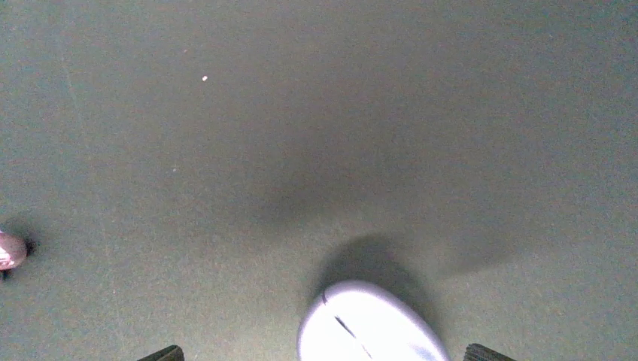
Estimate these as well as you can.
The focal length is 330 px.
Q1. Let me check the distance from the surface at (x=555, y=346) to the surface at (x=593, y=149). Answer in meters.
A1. Around 0.087m.

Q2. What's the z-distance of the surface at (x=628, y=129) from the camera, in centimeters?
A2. That's 14.2cm.

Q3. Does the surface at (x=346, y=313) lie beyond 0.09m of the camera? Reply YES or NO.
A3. YES

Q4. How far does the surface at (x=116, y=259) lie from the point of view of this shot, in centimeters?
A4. 15.7cm or so.

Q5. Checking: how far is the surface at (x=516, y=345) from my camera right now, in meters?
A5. Maybe 0.137m.

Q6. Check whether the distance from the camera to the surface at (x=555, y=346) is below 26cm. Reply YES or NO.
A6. YES

